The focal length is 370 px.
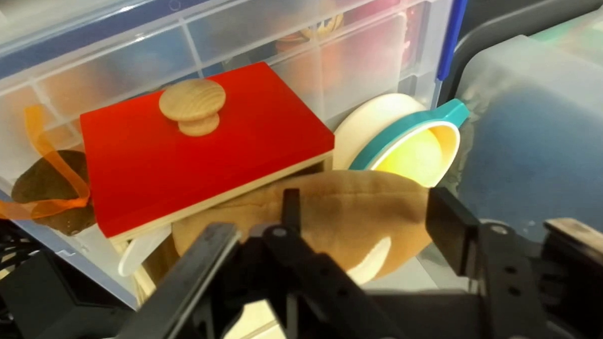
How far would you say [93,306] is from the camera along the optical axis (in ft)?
1.350

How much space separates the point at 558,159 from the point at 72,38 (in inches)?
17.51

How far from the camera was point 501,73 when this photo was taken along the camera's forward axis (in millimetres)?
429

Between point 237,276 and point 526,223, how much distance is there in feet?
1.497

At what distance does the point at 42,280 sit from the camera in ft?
1.303

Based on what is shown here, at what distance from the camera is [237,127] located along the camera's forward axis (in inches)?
7.61

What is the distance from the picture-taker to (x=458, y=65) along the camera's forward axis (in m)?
0.457

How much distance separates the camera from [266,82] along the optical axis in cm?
22.1

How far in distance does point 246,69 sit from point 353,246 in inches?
5.15

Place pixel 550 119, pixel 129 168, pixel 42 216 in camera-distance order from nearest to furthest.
1. pixel 129 168
2. pixel 42 216
3. pixel 550 119

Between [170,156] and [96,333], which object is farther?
[96,333]

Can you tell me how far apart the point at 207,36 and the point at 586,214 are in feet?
1.339

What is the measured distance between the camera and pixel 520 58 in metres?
0.430

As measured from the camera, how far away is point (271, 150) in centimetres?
18.2

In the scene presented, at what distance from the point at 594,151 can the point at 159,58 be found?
397 millimetres

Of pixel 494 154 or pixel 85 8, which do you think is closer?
pixel 85 8

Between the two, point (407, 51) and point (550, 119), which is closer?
point (407, 51)

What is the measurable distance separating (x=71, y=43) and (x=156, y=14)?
4.5 cm

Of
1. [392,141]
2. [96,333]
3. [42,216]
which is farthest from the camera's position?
[96,333]

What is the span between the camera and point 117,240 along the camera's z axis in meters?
0.160

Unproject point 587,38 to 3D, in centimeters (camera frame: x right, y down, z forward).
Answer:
(35.7, -16.4, 46.1)

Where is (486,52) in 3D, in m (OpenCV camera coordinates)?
(0.224, -0.142, 0.446)

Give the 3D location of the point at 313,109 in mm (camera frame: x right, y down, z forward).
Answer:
(10, -51, 312)
